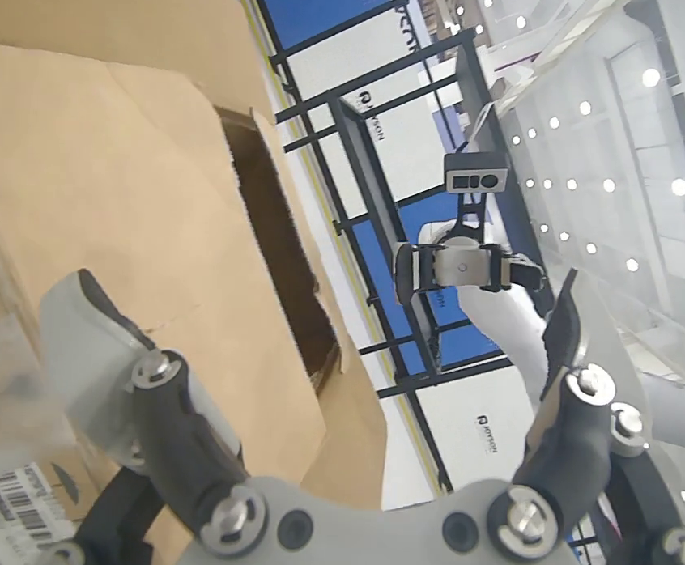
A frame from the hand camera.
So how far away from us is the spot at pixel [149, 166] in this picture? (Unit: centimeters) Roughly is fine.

Depth: 19 centimeters.

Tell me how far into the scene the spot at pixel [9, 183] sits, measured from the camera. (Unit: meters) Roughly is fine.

Approximately 0.13 meters.

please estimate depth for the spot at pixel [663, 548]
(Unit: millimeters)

Estimated at 61 millimeters.

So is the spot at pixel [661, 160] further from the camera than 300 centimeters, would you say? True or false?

true

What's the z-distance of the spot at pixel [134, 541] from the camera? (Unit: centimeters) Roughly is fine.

The spot at pixel [134, 541] sits about 9 centimeters away.

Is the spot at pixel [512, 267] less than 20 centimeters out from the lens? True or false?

false

